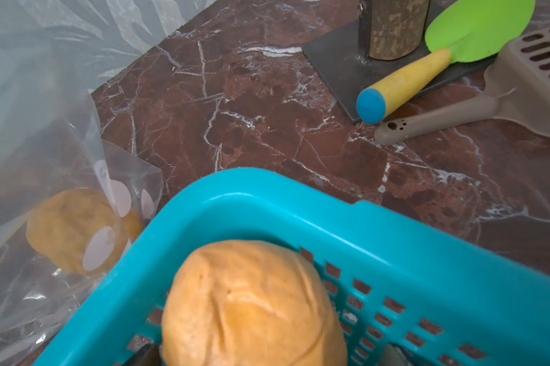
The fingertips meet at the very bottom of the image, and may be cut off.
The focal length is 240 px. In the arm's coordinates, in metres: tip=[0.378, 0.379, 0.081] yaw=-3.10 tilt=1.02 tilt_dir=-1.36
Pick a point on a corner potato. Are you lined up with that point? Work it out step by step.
Corner potato: pixel (252, 316)
Where the gripper would land if lowered vertically: (269, 354)
Gap right in the picture ≈ 0.003 m
Gap up in the picture ≈ 0.008 m
Picture right, in the arm's axes = (cos(yaw), sin(yaw)) = (cos(-3.10), sin(-3.10)) = (-0.999, -0.042)
Picture up, in the arm's axes = (-sin(yaw), cos(yaw)) = (0.042, -0.999)
Move = gap right × picture right + gap up × picture up = 0.003 × (-0.999, -0.042) + 0.008 × (0.042, -0.999) = (-0.003, -0.008) m
Target = tip + move = (0.378, 0.379) + (-0.003, -0.008) = (0.375, 0.371) m
Length of the move = √((-0.003)² + (-0.008)²) = 0.009 m
Lined up (within 0.02 m)? 0.009 < 0.02, so yes
